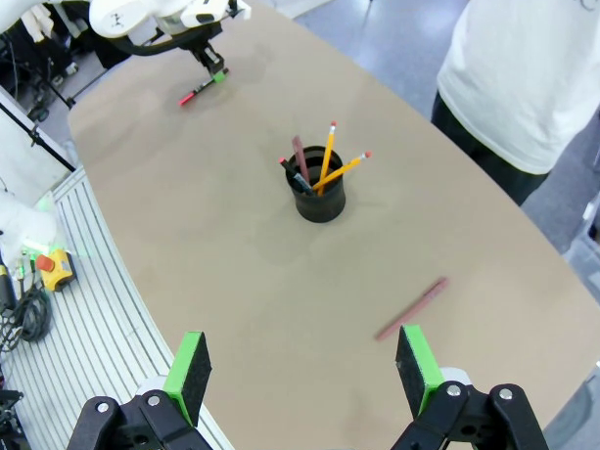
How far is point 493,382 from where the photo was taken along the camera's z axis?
1.429 ft

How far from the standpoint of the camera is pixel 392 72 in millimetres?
1866

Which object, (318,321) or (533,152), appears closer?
(318,321)

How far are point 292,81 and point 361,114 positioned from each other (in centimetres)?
16.8

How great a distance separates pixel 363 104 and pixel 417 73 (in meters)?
1.463

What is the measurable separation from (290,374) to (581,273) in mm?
1393

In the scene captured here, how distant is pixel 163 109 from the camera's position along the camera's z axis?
0.724 meters

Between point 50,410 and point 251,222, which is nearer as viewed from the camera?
point 251,222

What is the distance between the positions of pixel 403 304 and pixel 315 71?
49.0 centimetres

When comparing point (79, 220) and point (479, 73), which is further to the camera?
point (79, 220)

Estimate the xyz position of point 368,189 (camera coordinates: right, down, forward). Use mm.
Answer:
(113, -59, 579)

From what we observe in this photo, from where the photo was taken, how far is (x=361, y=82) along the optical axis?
0.663m

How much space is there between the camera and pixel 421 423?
7.9cm

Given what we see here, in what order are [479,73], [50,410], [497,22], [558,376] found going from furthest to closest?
[50,410], [479,73], [497,22], [558,376]

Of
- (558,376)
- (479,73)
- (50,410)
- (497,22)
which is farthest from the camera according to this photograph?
(50,410)

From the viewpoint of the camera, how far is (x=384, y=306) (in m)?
0.507

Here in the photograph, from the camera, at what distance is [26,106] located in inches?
92.75

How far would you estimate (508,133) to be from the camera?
0.610 meters

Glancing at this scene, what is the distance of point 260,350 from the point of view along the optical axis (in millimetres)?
511

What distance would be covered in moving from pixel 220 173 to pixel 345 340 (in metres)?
0.364

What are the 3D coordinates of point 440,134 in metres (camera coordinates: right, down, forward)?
(0.254, -0.164, 0.594)

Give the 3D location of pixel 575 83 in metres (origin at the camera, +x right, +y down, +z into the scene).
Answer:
(0.451, -0.237, 0.425)

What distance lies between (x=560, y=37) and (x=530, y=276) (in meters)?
0.384
